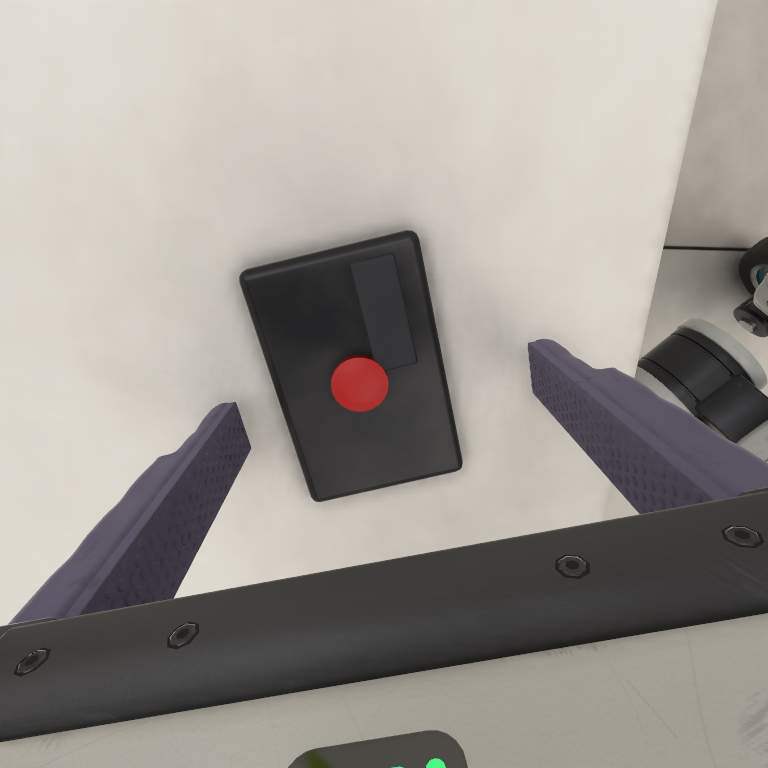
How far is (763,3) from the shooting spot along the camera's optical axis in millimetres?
793

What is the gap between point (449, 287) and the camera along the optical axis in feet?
0.701

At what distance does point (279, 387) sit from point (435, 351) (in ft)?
0.240

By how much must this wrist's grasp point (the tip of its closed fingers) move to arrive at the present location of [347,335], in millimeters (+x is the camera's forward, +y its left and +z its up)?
(1, 17, 27)

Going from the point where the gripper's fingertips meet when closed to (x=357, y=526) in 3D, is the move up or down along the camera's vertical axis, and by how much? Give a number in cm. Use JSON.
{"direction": "down", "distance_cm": 7.2}

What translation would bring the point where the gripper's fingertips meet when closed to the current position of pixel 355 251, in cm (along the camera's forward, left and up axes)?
(-1.1, 1.2, 6.1)

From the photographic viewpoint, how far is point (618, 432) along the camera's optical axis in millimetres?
127

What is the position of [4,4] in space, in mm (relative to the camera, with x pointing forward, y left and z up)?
(172, 138, 138)

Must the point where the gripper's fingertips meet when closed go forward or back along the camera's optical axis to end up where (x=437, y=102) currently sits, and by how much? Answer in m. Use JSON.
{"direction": "back", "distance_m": 0.020}

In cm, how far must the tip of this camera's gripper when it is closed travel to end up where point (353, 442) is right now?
3.3

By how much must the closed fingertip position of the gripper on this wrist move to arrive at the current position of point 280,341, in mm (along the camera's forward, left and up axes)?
(0, 46, 25)

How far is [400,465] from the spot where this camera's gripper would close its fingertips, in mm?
43

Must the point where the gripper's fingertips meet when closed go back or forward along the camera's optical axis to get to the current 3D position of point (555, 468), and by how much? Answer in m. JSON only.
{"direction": "forward", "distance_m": 0.040}

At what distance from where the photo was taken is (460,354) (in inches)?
8.84

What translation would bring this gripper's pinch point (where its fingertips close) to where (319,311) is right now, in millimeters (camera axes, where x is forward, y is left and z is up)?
(-4, 28, 37)

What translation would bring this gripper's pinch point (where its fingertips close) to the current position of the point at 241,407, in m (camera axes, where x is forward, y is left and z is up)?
(0.021, 0.070, -0.006)

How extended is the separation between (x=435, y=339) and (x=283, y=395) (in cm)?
7.4

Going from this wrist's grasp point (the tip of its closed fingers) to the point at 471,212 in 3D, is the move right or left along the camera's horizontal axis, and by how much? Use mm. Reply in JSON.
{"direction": "right", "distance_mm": 37}

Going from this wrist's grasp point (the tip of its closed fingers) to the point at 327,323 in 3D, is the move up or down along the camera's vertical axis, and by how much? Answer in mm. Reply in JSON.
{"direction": "up", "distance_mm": 32}

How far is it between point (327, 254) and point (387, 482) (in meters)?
0.113
